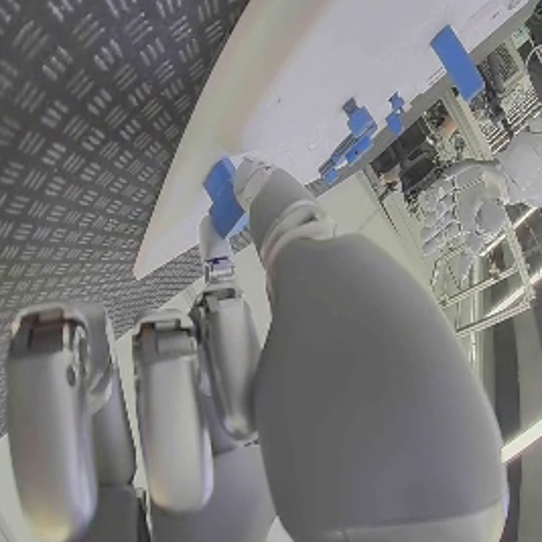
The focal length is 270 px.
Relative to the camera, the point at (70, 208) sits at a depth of 3.2 inches.
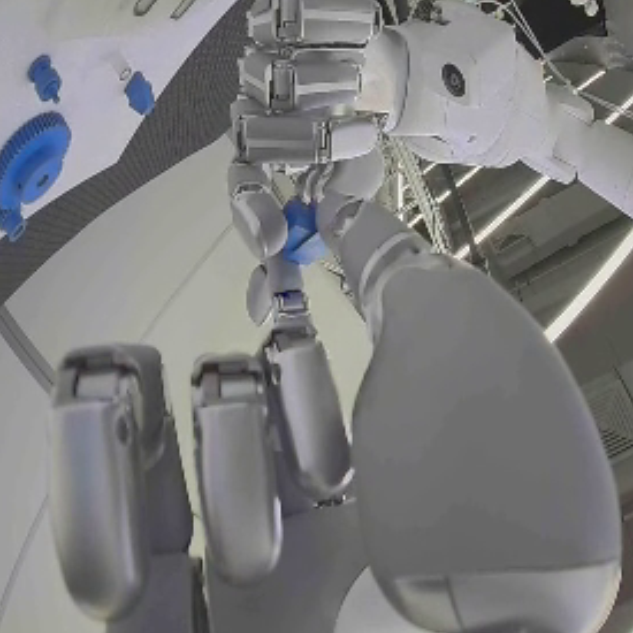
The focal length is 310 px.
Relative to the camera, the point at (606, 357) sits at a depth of 73.4 inches.
